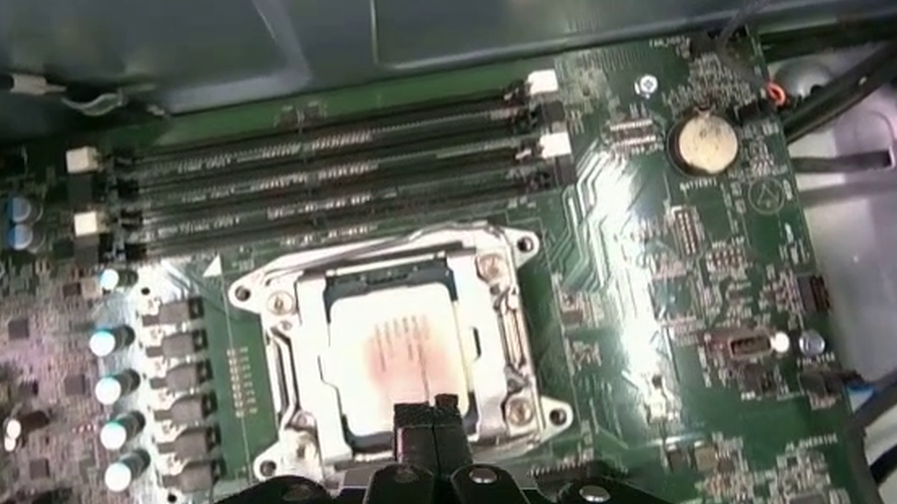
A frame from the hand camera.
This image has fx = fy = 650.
Width of the coin battery greater than 5 cm? Answer yes or no.
no
Report the depth value at the coin battery. Give it in centimeters. Digits only.
21.3
Could you work out the distance between the coin battery at pixel (703, 145) and the cpu cover at pixel (285, 342)? Give it in centimeters. Digits only.
15.1
